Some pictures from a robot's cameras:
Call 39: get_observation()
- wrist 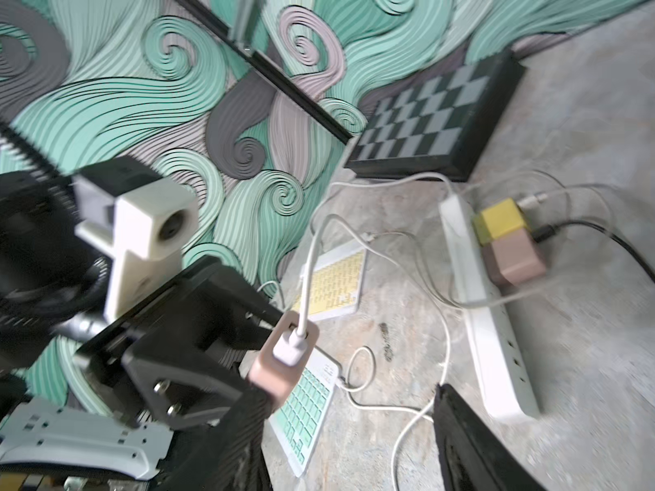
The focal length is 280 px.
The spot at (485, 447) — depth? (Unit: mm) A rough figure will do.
64 mm
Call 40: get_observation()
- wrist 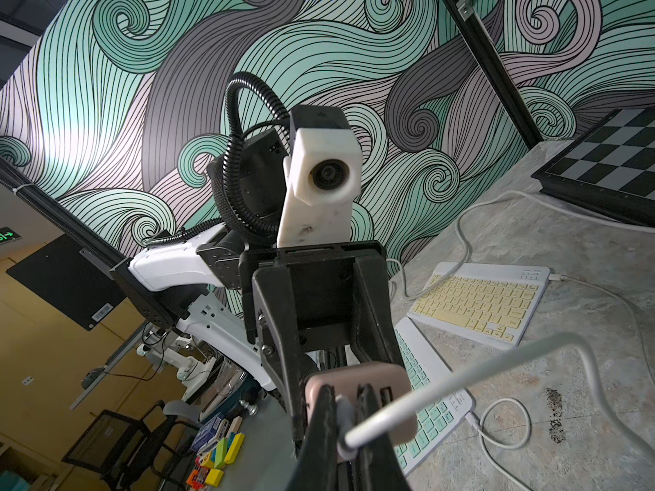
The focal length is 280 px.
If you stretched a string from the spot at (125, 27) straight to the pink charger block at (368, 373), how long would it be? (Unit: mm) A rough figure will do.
845 mm
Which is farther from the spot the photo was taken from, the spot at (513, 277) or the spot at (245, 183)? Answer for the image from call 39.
the spot at (245, 183)
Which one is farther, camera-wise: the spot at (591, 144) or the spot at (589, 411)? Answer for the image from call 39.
the spot at (591, 144)
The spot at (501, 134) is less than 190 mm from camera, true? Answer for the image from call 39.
no
